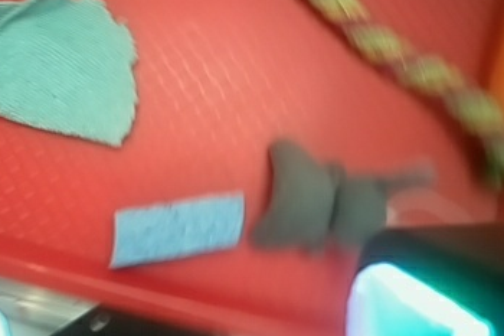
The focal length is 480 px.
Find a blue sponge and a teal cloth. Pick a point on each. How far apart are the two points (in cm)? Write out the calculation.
Blue sponge: at (200, 225), depth: about 23.7 cm
Teal cloth: at (43, 62), depth: about 25.0 cm
Gap across the image: about 11.7 cm
Depth gap = 25.0 - 23.7 = 1.3 cm
Distance = sqrt(gap across the image^2 + depth gap^2) = sqrt(11.7^2 + 1.3^2) = 11.8 cm
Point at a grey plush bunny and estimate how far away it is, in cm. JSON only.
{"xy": [318, 204], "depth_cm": 23.0}
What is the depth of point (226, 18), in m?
0.27
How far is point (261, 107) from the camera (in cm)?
26.4
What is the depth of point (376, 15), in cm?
27.3
